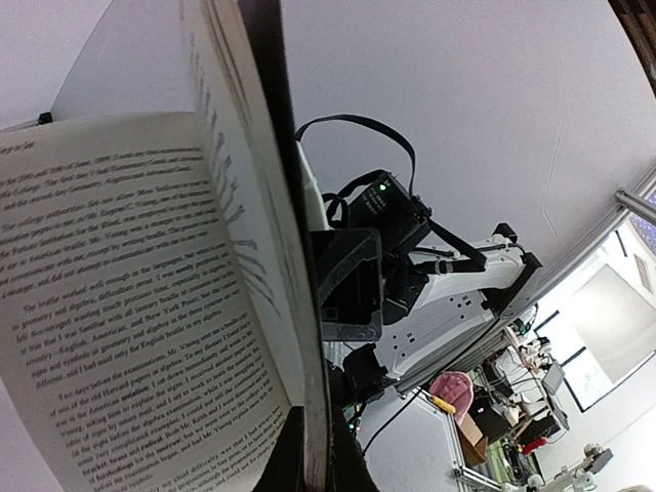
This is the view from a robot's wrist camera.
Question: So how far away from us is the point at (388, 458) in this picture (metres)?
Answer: 0.610 m, roughly.

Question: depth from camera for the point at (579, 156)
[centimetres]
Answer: It's about 55.9 cm away.

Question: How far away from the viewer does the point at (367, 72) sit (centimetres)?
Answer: Depth: 52.8 cm.

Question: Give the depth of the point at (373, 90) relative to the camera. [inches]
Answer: Around 21.3 in.

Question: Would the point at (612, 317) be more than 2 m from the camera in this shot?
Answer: yes

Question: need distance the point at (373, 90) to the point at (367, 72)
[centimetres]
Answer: My estimate is 3.3 cm.

